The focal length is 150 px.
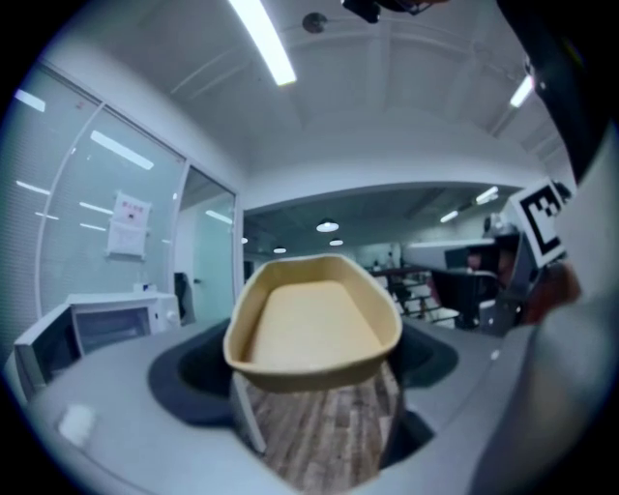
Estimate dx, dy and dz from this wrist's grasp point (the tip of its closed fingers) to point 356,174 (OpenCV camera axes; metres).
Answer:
(0.623, -1.074, 1.749)

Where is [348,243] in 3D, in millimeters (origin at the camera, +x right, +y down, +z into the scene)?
(1484, -177, 5646)

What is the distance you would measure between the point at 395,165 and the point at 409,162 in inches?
9.93

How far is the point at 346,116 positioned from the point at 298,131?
892 mm

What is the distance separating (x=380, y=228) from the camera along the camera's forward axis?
17.848 ft

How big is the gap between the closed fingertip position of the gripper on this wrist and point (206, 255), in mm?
1977

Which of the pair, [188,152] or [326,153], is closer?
[188,152]

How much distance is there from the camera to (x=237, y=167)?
204.5 centimetres

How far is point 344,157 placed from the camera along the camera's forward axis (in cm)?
192.8

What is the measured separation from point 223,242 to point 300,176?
1461 mm

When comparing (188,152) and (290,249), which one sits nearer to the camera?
(188,152)

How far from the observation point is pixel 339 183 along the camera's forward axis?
189.4cm

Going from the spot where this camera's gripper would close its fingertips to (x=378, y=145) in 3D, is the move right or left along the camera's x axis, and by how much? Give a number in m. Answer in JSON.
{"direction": "right", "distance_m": 1.021}

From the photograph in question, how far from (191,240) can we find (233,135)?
1831mm

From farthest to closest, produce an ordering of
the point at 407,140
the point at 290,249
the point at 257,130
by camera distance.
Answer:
the point at 290,249 > the point at 257,130 > the point at 407,140

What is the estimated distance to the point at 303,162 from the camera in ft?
6.781

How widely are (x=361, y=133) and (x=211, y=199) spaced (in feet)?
8.008

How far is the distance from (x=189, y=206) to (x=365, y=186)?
2.192 meters

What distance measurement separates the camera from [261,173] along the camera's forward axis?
223.0 cm

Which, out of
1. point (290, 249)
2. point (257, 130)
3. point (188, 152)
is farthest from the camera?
point (290, 249)

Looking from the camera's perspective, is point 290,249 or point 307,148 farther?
point 290,249

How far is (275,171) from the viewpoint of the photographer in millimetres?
2166

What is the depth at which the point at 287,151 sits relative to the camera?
2167mm

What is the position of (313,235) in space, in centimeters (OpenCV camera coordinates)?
(11.4, -50.2, 595.5)

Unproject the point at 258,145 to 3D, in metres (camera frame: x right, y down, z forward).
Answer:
(-0.986, -1.929, 2.334)

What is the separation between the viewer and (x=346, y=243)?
18.571ft
